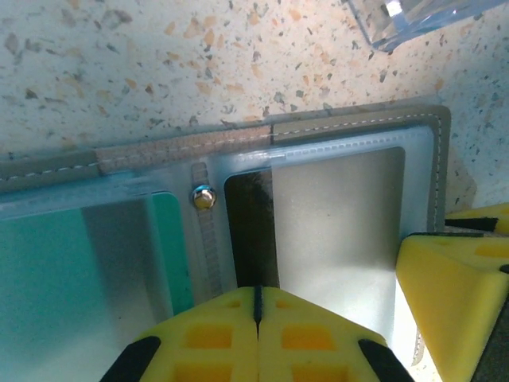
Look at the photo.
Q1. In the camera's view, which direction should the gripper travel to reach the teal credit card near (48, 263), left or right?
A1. left

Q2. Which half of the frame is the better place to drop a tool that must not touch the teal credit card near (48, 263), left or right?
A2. right

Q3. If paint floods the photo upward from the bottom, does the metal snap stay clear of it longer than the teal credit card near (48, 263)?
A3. yes

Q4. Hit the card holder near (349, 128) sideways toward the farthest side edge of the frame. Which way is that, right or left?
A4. left

